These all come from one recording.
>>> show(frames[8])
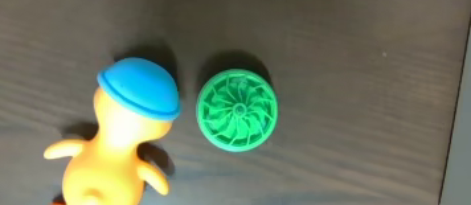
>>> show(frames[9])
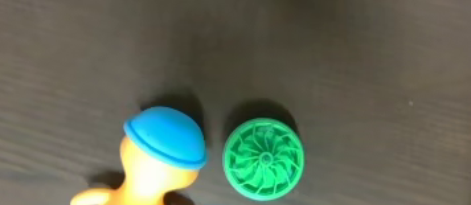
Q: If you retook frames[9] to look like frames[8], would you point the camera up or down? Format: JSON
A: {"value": "down"}
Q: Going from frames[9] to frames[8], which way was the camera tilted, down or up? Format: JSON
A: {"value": "down"}
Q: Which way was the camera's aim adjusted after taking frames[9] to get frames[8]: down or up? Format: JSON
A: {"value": "down"}
